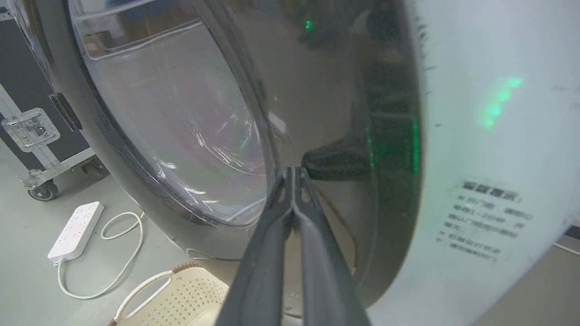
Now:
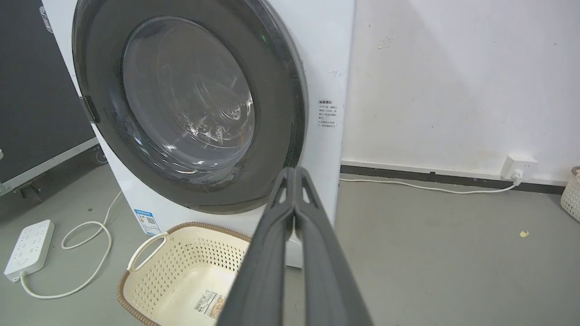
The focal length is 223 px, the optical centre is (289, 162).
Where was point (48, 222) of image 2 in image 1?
[97, 204]
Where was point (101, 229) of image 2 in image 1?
[137, 223]
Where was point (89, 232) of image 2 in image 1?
[127, 224]
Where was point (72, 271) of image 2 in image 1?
[100, 269]
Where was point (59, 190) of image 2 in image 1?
hidden
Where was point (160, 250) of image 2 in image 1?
[163, 292]
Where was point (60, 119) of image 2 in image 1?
hidden
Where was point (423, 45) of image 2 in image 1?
out of view
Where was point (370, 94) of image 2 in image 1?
hidden
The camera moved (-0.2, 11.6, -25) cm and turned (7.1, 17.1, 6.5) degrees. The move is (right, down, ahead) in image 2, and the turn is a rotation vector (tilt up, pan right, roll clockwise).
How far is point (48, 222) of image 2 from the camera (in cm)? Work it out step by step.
Same point in image 1: (97, 204)
Lens distortion: too large to triangulate
Depth by eye: about 80.6 cm
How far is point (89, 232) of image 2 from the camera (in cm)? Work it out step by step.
Same point in image 1: (127, 224)
Lens distortion: too large to triangulate
Depth by eye: about 78.9 cm
